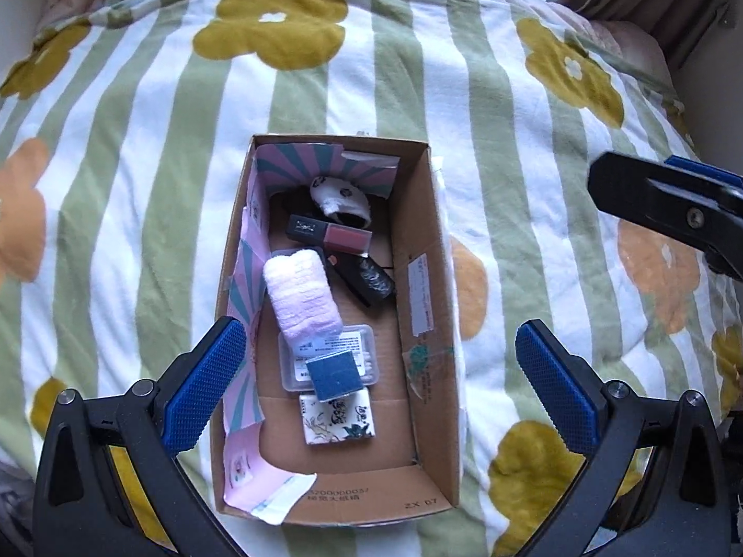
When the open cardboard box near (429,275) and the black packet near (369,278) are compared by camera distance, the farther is the black packet.
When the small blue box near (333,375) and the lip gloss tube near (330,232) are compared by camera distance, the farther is the lip gloss tube.
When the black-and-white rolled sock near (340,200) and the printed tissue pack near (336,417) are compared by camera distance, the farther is the black-and-white rolled sock.
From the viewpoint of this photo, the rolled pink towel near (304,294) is 26.0 cm away.
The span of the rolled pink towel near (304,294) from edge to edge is 5.1 cm.
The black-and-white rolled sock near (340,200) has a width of 4.4 cm.
